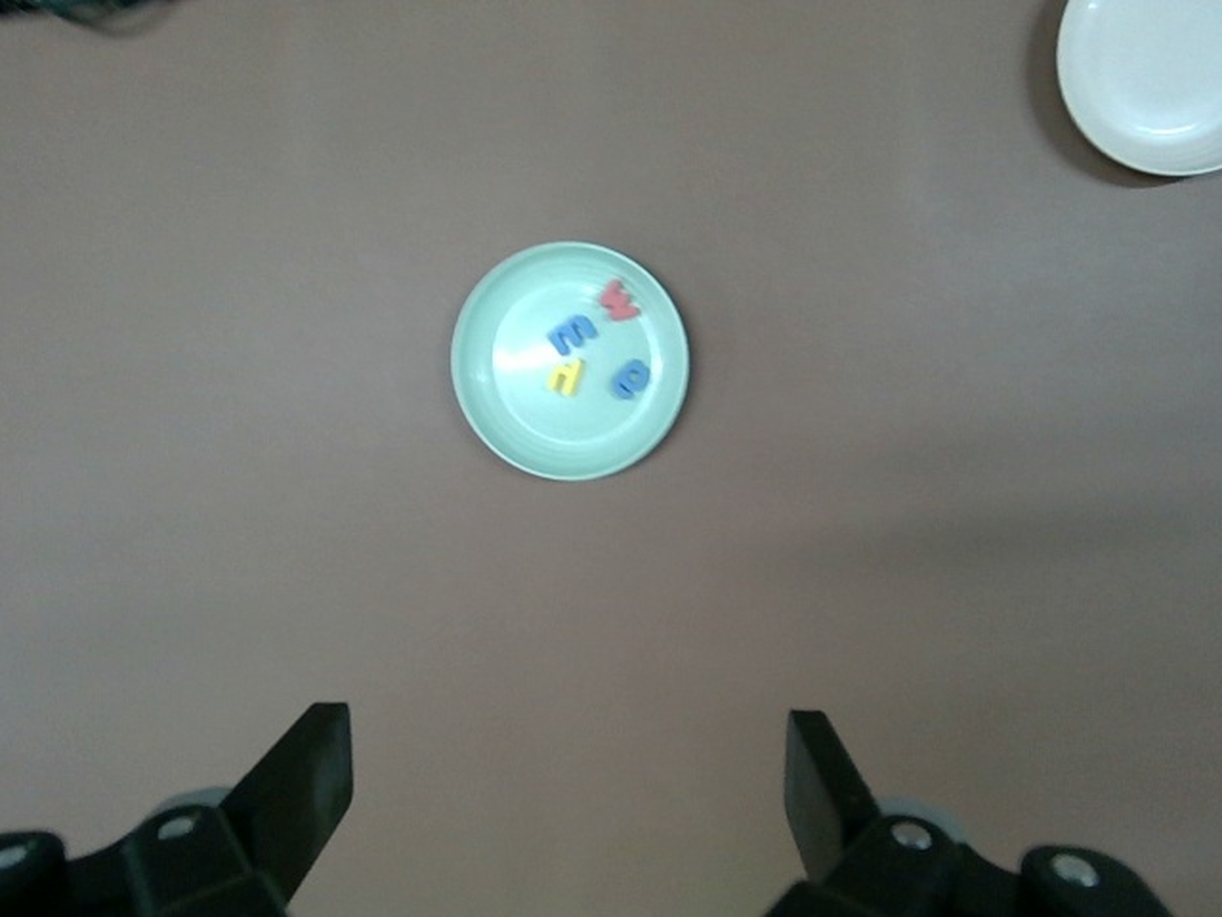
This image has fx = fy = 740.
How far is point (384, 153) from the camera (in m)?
0.644
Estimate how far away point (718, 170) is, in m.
0.628
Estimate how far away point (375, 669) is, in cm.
69.6
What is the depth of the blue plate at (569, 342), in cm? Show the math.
Real span ≈ 20.2 cm
Edge pixels: (451, 361), (688, 361)
Span in the image = 688 − 451 = 237 px
Distance = focal length × real span / span in the image = 740 × 20.2 / 237 = 63.1 cm
